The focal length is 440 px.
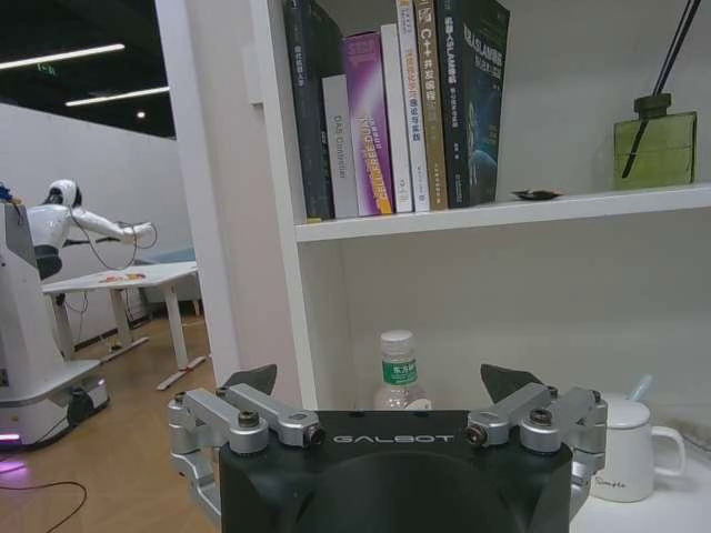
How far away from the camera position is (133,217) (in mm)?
4564

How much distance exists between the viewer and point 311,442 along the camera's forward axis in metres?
0.13

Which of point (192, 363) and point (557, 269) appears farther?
point (192, 363)

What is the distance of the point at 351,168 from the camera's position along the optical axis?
0.51 metres

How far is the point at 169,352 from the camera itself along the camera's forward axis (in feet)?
11.70

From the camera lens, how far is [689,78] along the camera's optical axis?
1.914 ft

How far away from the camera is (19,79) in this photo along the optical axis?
4.49 metres

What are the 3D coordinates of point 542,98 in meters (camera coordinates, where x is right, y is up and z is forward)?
(0.263, 0.244, 0.613)

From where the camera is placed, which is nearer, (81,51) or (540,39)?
(540,39)

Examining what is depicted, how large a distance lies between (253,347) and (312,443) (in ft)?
2.15

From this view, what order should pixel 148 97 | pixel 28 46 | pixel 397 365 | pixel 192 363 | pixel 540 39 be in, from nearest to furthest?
pixel 397 365, pixel 540 39, pixel 192 363, pixel 28 46, pixel 148 97

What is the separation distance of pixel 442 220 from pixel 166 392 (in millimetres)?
2753

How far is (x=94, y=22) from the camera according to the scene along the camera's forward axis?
14.569 ft

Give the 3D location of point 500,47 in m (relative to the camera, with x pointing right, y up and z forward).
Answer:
(0.191, 0.297, 0.576)

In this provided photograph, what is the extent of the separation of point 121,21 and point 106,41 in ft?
1.01

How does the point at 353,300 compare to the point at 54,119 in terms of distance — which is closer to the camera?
the point at 353,300

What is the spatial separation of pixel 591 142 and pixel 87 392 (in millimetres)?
2825

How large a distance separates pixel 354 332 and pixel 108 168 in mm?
4522

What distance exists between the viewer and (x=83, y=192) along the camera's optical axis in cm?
402.1

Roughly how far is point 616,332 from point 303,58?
58.6cm

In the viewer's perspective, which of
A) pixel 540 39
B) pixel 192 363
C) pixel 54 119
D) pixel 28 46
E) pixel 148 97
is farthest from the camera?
pixel 148 97

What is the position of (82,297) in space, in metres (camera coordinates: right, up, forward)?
(-2.444, -0.234, 3.877)

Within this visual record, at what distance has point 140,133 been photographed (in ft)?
15.82
